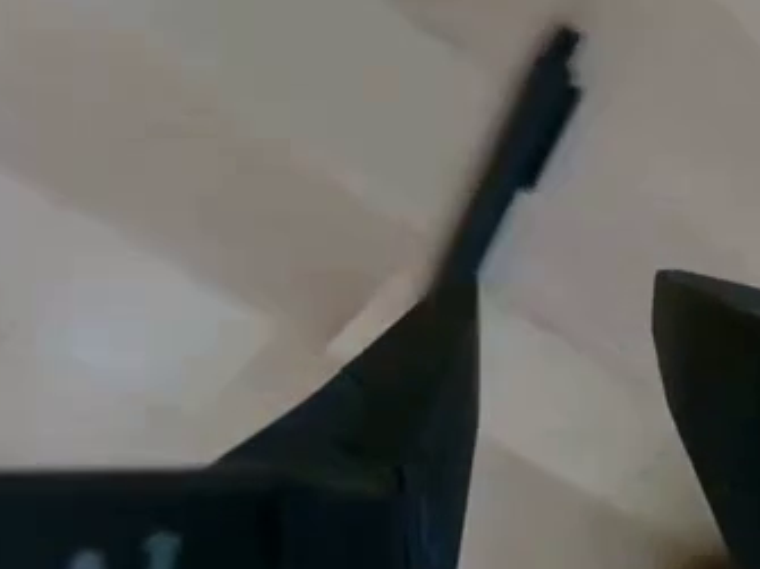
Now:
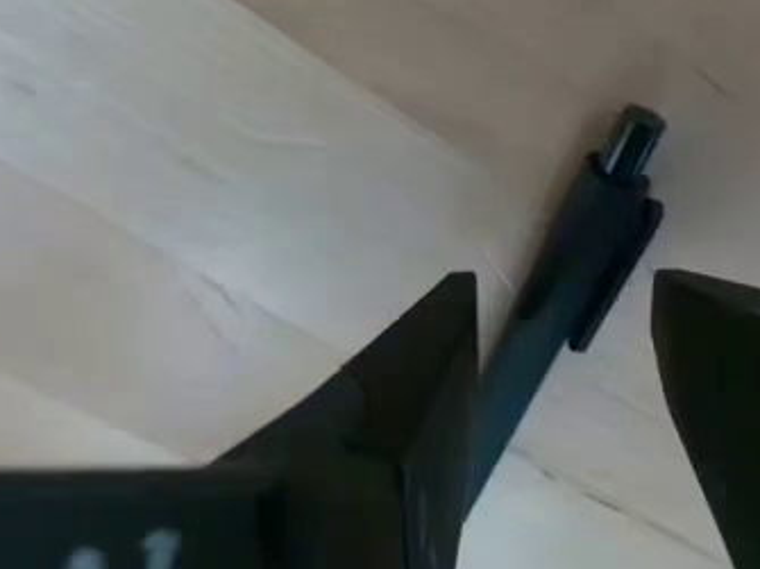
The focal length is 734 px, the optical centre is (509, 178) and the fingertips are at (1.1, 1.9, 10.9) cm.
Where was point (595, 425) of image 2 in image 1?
[539, 258]
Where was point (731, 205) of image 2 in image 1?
[624, 89]
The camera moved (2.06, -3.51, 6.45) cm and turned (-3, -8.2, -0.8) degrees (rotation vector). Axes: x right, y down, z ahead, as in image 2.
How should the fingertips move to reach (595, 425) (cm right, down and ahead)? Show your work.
Match in image 1: (539, 258)
Lens distortion: small
With the camera's turn undone = (539, 258) rotated by (3, 8.2, 0.8) degrees = (644, 221)
Disparity in y = 221 - 425 = -204 px
Pixels from centre = 221 - 178 = 43 px
Depth = (focal length · move down - pixels from centre · move ahead) / disparity = (734 · (-3.51) - 43 · 6.45) / (-204) = (-2576.34 - 277.35) / (-204) = -2853.69 / (-204) = 14.0 cm
Right of the camera = (x - centre x) · depth / focal length = (595 - 509) · 14.0 / 734 = 1.6 cm
Down from the camera = (y - centre y) · depth / focal length = (425 - 178) · 14.0 / 734 = 4.7 cm
Offset = (right, down, depth) - fingertips = (1.6, 4.7, 14.0) - (1.1, 1.9, 10.9) = (0.5, 2.8, 3.1) cm
Is that point where the fingertips would close? no
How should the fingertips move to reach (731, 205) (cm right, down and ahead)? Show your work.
Match in image 1: (624, 89)
Lens distortion: small
With the camera's turn undone = (624, 89) rotated by (3, 8.2, 0.8) degrees = (738, 48)
Disparity in y = 48 - 205 = -157 px
Pixels from centre = 48 - 178 = -130 px
Depth = (focal length · move down - pixels from centre · move ahead) / disparity = (734 · (-3.51) - (-130) · 6.45) / (-157) = (-2576.34 - (-838.5)) / (-157) = -1737.84 / (-157) = 11.1 cm
Right of the camera = (x - centre x) · depth / focal length = (731 - 509) · 11.1 / 734 = 3.4 cm
Down from the camera = (y - centre y) · depth / focal length = (205 - 178) · 11.1 / 734 = 0.4 cm
Offset = (right, down, depth) - fingertips = (3.4, 0.4, 11.1) - (1.1, 1.9, 10.9) = (2.3, -1.5, 0.2) cm
Is that point where the fingertips would close? maybe
